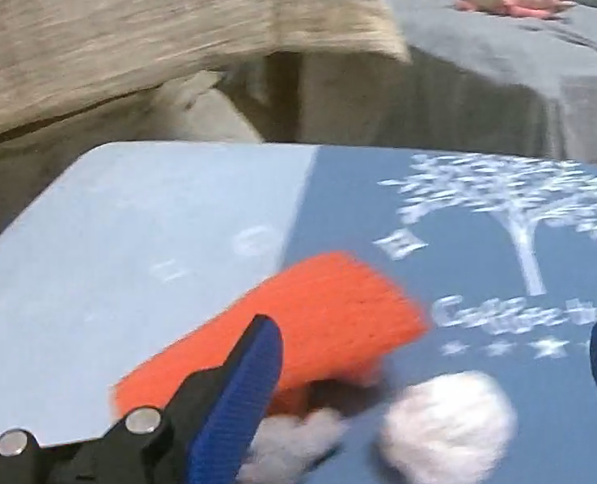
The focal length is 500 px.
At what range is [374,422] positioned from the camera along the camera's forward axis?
235mm

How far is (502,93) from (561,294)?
634 mm

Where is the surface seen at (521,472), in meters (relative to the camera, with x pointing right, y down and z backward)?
(0.096, 0.111, -0.198)

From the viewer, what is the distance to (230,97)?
1.98 m

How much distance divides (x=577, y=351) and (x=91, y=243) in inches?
13.99

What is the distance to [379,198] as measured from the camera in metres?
0.39

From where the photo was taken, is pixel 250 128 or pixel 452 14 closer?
pixel 452 14

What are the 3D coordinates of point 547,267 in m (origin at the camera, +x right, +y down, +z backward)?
(0.166, 0.020, -0.307)

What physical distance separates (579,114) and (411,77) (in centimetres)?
38.7

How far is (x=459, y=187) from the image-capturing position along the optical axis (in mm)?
394

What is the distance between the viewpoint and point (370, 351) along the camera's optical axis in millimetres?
209

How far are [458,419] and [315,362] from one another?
63mm

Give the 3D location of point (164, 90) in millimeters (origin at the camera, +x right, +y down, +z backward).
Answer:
(-608, -630, -2047)

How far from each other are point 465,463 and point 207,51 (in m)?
0.57

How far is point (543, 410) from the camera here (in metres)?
0.22

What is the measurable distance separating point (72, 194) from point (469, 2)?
3.770ft

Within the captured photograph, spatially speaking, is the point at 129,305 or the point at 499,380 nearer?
the point at 499,380

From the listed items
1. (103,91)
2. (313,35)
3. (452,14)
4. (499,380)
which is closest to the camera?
(499,380)

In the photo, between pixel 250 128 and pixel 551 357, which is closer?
pixel 551 357

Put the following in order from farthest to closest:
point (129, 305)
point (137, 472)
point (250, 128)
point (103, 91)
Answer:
point (250, 128) > point (103, 91) > point (129, 305) > point (137, 472)

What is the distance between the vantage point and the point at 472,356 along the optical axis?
25.8 centimetres

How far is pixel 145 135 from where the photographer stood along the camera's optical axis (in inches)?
67.77

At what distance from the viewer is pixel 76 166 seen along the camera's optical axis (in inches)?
19.47
